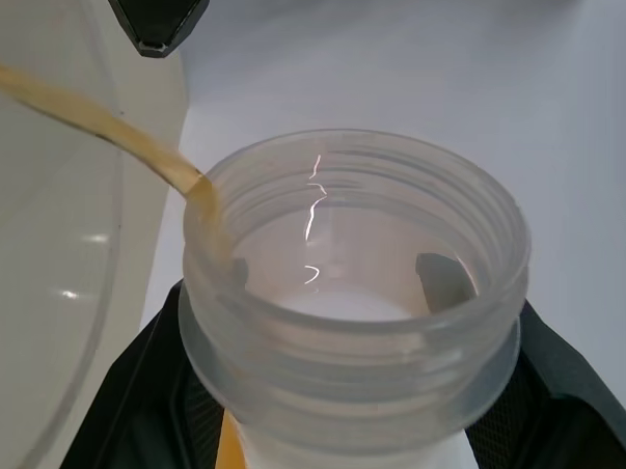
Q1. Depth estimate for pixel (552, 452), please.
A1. around 62 mm

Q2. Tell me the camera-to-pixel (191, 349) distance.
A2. around 67 mm

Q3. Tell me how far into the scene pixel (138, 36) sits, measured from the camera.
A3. around 96 mm

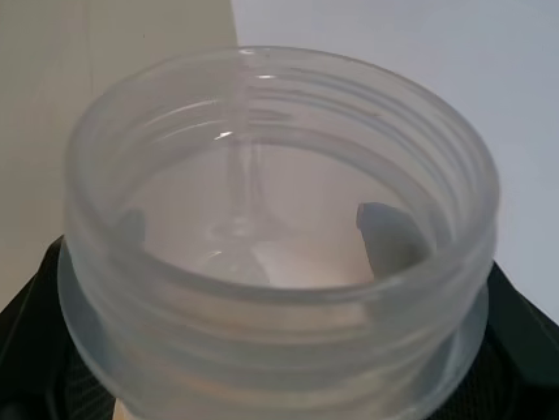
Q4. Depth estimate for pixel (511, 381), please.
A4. around 66 mm

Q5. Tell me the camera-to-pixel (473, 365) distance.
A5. around 72 mm

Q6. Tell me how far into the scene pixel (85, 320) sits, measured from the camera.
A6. around 65 mm

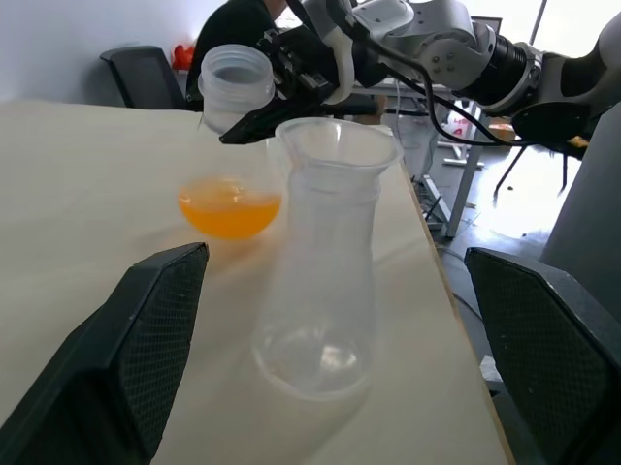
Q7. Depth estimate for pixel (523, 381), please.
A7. around 75 mm

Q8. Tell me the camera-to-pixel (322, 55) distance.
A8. around 274 mm

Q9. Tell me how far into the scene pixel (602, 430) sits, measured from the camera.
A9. around 59 mm

